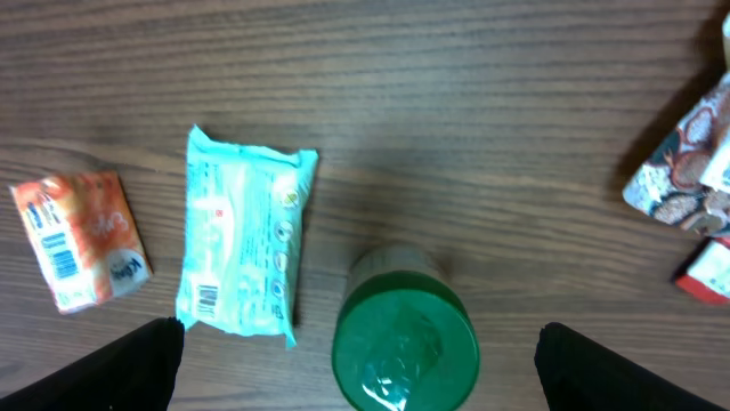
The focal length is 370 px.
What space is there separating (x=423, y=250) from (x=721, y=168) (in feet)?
0.528

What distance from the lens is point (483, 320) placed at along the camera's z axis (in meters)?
0.243

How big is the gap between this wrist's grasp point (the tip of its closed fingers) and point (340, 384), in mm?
79

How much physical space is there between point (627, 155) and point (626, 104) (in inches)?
1.22

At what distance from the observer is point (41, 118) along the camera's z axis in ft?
0.793

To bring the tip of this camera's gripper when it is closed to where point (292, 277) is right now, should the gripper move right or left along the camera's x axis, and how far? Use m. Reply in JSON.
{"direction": "left", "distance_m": 0.043}

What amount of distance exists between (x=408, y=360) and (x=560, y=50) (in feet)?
0.645

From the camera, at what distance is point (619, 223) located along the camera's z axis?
230mm

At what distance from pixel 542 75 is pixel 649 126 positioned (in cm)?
7.2

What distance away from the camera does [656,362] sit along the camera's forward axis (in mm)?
240

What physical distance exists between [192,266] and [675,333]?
0.311m

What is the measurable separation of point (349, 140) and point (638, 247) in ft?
0.638

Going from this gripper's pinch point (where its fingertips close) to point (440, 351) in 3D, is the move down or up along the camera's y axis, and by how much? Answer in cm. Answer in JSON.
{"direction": "down", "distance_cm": 2.7}

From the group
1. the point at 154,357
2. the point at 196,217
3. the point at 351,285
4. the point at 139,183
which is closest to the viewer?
the point at 154,357

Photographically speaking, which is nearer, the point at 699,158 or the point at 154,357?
the point at 154,357

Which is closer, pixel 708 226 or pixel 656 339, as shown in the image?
pixel 708 226

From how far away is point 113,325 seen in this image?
0.259 m

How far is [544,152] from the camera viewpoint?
22.7cm

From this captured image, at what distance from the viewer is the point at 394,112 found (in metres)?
0.229

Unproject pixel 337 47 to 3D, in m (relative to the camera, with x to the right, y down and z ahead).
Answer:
(-0.015, -0.096, 0.226)

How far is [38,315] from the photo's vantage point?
26.1 centimetres

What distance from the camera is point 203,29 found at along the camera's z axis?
229 millimetres

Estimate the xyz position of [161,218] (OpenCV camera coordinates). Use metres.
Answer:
(-0.134, 0.010, 0.246)

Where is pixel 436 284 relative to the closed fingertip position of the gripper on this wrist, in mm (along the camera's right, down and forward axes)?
(33, 1, 69)

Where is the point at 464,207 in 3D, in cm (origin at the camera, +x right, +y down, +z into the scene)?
(6.5, 0.2, 23.4)

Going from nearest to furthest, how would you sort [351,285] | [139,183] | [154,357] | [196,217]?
[154,357], [351,285], [196,217], [139,183]
